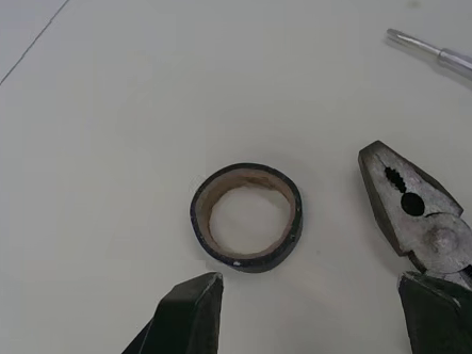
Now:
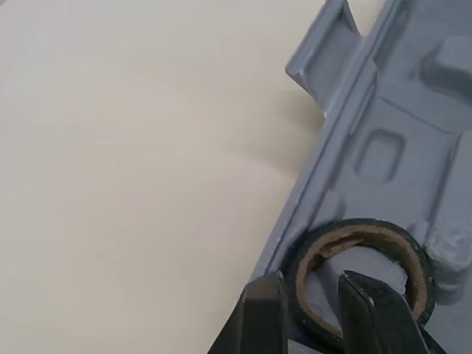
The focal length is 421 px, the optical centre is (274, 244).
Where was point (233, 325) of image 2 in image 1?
on the gripper
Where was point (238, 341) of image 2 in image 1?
on the gripper
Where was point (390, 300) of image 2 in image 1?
on the gripper
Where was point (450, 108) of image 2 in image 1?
out of view
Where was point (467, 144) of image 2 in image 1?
out of view
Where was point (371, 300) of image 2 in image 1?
on the gripper
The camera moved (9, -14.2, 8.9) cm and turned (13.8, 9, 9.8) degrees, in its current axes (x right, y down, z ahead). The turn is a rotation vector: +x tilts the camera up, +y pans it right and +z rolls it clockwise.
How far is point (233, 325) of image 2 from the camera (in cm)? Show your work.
Same point in image 1: it moves with the camera, so can't triangulate
Estimated depth ≈ 7.5 cm
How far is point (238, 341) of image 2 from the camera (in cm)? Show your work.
Same point in image 1: it moves with the camera, so can't triangulate
Estimated depth ≈ 7.0 cm
